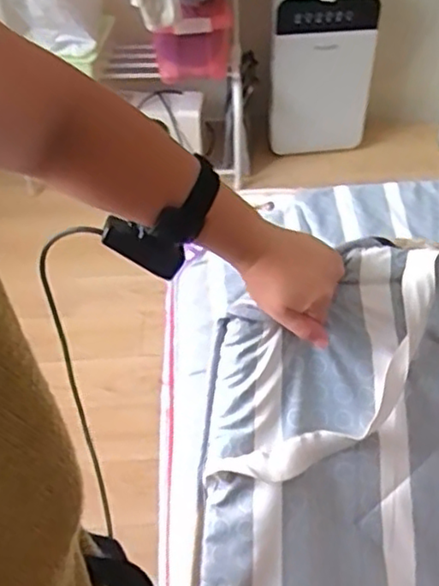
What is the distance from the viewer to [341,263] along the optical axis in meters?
0.589

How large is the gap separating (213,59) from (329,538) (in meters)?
1.475

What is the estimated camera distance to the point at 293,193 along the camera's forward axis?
1255 millimetres

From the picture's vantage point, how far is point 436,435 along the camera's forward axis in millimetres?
588

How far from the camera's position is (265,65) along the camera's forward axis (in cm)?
199.2

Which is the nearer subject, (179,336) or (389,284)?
(389,284)

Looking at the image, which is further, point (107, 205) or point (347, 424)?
point (347, 424)

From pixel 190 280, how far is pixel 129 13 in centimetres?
110.9

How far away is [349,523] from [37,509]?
0.426 metres

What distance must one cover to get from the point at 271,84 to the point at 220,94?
169mm

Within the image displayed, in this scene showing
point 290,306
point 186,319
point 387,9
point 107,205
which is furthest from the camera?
point 387,9

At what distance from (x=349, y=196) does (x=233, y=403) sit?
77.5cm

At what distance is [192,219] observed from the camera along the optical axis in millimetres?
504

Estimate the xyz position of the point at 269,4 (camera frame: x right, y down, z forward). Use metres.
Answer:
(0.144, -0.822, 1.814)

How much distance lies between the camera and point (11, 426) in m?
0.215

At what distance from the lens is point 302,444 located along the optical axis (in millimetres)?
575

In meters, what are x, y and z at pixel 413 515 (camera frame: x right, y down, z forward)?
(0.177, 0.201, 0.585)

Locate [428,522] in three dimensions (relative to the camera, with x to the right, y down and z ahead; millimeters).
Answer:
(190, 208, 585)

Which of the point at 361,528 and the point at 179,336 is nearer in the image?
the point at 361,528

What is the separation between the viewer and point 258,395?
0.576 meters

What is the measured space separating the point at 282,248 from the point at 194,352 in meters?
0.556

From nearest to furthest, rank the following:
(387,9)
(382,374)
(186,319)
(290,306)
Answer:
1. (290,306)
2. (382,374)
3. (186,319)
4. (387,9)

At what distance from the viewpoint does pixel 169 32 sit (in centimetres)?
167.7
